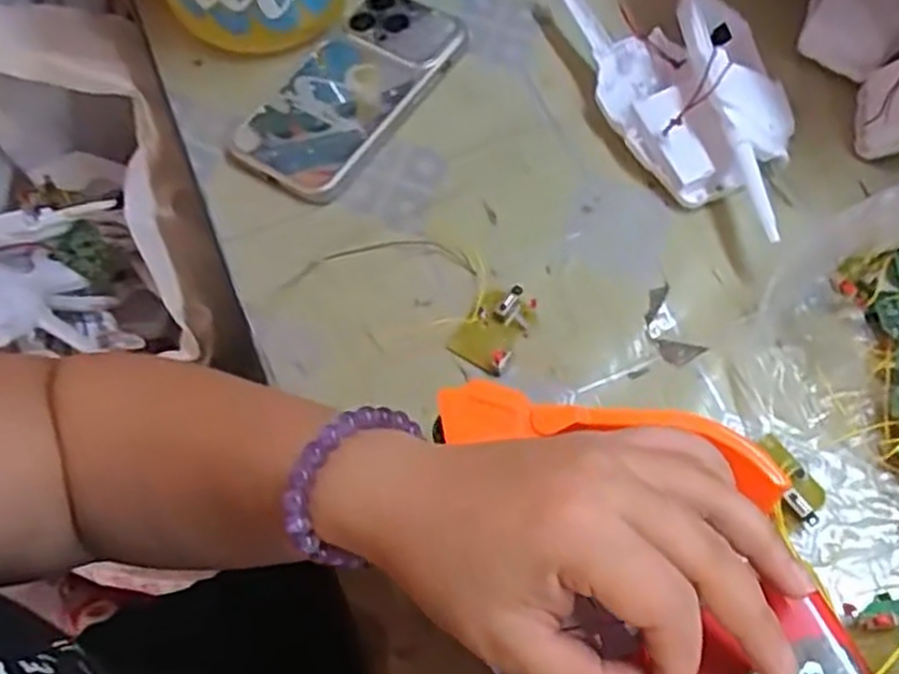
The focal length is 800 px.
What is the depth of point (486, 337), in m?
0.405
